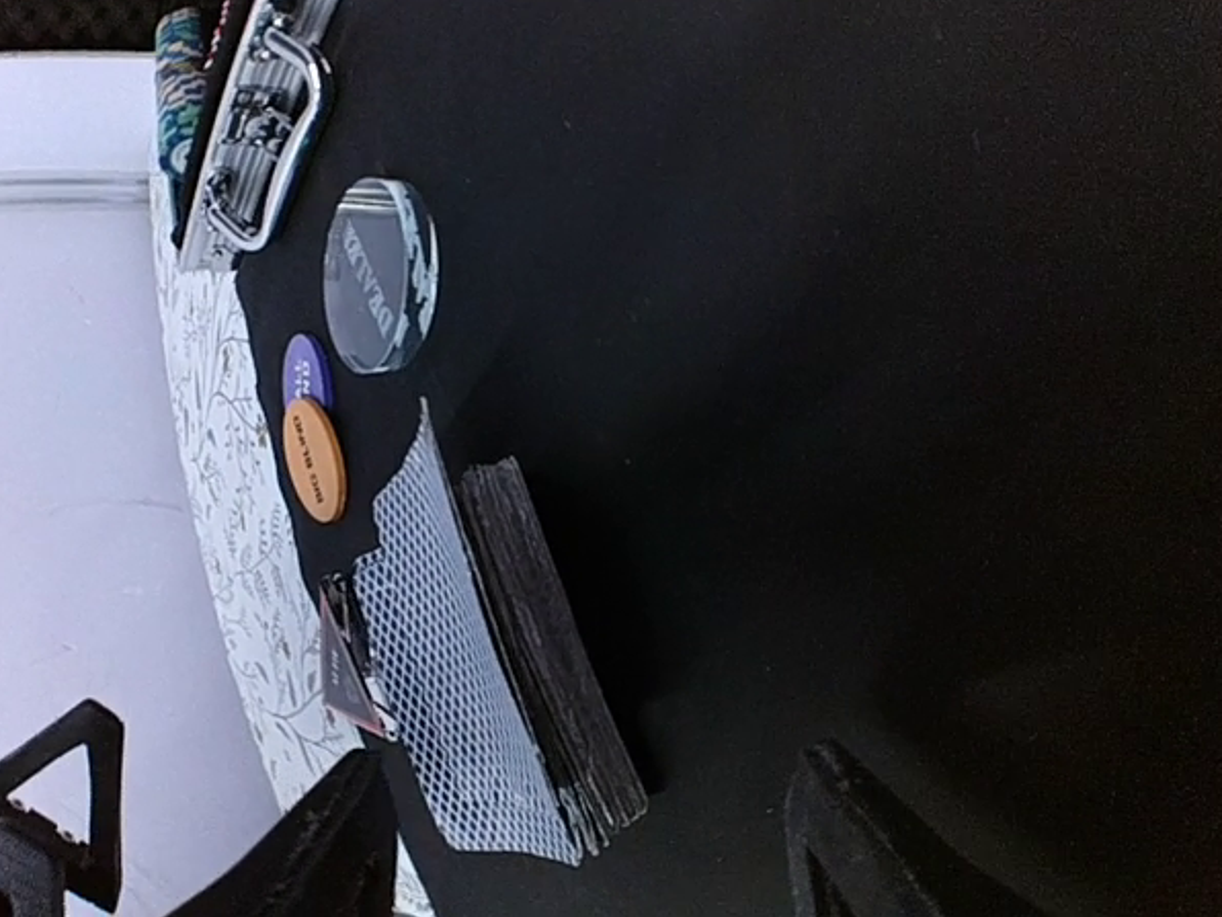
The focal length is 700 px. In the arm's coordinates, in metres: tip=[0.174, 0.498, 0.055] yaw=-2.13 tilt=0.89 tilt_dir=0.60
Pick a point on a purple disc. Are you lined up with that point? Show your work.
Purple disc: pixel (306, 378)
Spot straight below the gripper: (755, 688)
Offset right in the picture ≈ -0.199 m
Offset up in the picture ≈ 0.052 m
Picture right, in the arm's axes = (cos(yaw), sin(yaw)) = (cos(-2.13), sin(-2.13)) = (-0.531, -0.848)
Picture up, in the arm's axes = (-sin(yaw), cos(yaw)) = (0.848, -0.531)
Move = offset right × picture right + offset up × picture up = -0.199 × (-0.531, -0.848) + 0.052 × (0.848, -0.531) = (0.150, 0.141) m
New position = tip + move = (0.174, 0.498) + (0.150, 0.141) = (0.324, 0.639) m
Length of the move = √(0.150² + 0.141²) = 0.206 m
Lined up (within 0.02 m)? 0.206 ≥ 0.02, so no
